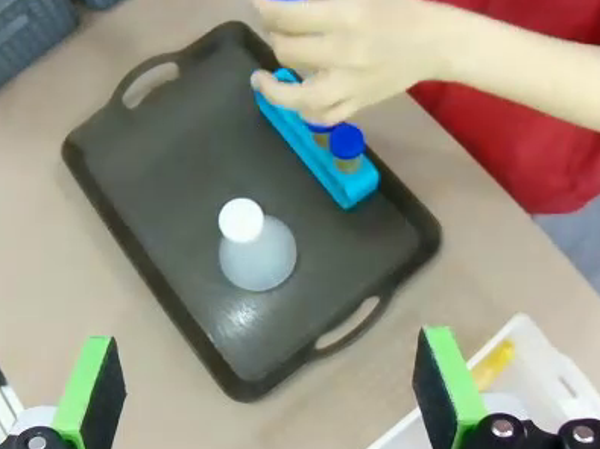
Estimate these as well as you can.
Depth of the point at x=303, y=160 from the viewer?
Roughly 62.8 centimeters.
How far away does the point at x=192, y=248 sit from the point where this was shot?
Depth: 61.1 centimeters.
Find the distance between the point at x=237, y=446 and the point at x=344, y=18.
Close to 43.5 centimeters.
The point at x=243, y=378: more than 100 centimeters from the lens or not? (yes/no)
no
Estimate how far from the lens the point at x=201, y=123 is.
65.4 centimeters from the camera.
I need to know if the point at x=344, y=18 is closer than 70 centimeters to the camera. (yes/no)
yes
